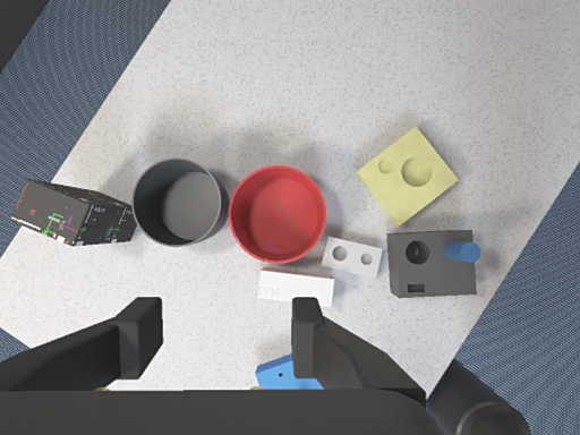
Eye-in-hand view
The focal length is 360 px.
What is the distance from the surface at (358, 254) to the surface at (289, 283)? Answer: about 93 millimeters
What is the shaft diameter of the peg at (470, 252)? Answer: about 21 millimeters
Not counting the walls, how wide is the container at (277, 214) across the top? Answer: about 106 millimeters
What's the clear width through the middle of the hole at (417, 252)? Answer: about 28 millimeters
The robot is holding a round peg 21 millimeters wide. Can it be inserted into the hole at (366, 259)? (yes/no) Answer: no
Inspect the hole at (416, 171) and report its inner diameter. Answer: about 37 millimeters
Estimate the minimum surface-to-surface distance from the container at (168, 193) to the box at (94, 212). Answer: about 18 millimeters
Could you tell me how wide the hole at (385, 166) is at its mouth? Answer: about 19 millimeters
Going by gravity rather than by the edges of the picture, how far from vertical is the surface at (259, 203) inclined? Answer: about 90°
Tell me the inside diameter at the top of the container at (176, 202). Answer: about 94 millimeters
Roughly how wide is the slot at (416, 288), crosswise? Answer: about 9 millimeters
